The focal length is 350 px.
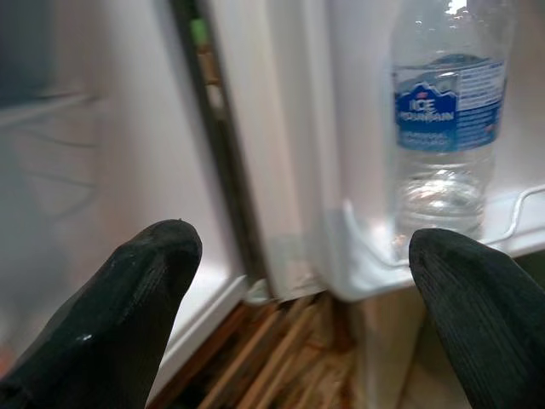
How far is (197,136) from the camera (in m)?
0.282

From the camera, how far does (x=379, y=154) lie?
252 millimetres

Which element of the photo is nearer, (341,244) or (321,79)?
(321,79)

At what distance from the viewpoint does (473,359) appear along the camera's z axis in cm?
7.0

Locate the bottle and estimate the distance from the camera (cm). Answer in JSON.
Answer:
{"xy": [447, 120], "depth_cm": 20.3}

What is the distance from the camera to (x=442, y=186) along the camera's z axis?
0.764 ft

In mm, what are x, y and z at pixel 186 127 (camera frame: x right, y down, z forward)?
(-71, -62, 279)

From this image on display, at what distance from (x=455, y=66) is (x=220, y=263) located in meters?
0.257

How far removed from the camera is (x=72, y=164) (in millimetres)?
362

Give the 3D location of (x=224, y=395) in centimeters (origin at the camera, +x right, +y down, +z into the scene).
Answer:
(-4.2, 16.4, 29.4)

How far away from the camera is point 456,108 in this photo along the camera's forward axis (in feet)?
0.653

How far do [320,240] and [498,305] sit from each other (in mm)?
200

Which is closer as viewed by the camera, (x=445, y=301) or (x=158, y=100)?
(x=445, y=301)

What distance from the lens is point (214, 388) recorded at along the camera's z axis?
11.82 inches

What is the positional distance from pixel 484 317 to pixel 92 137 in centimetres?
36.6

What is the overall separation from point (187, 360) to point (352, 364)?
33.3cm

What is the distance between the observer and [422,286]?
9.3 cm
